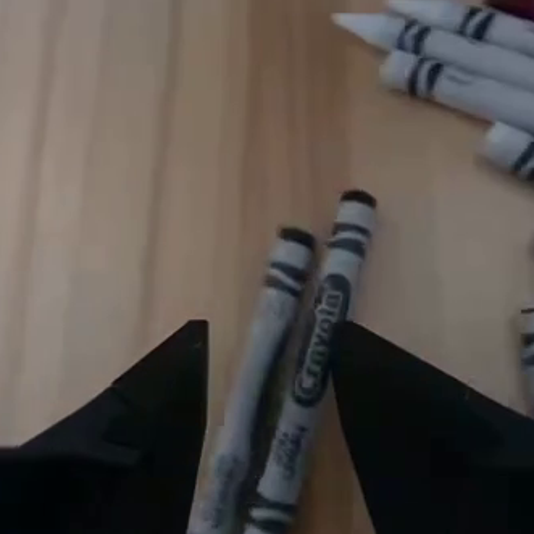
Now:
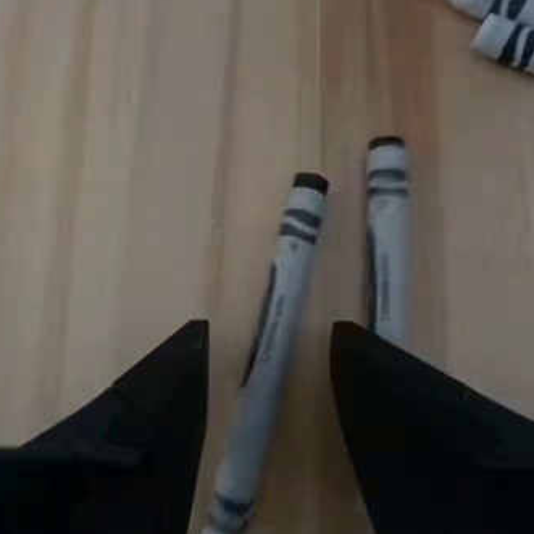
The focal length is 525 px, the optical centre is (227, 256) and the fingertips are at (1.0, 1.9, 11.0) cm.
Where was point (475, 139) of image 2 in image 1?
[384, 168]
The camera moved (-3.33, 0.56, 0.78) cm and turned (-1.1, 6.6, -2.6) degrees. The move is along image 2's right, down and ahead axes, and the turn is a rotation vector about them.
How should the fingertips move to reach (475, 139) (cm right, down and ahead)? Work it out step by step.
In image 1: (384, 168)
Lens distortion: small
Without the rotation = (384, 168) rotated by (1.1, -6.6, 2.6) degrees = (324, 166)
Parallax in x = 324 - 475 = -151 px
Pixels from centre = 324 - 227 = 97 px
Depth = (focal length · move right - pixels from centre · move ahead) / parallax = (525 · (-3.33) - 97 · 0.78) / (-151) = (-1748.25 - 75.66) / (-151) = -1823.91 / (-151) = 12.1 cm
Right of the camera = (x - centre x) · depth / focal length = (475 - 227) · 12.1 / 525 = 5.7 cm
Down from the camera = (y - centre y) · depth / focal length = (139 - 256) · 12.1 / 525 = -2.7 cm
From the fingertips = (right, down, depth) - fingertips = (5.7, -2.7, 12.1) - (1.0, 1.9, 11.0) = (4.7, -4.6, 1.1) cm
Would closing now pinch that exact spot? no
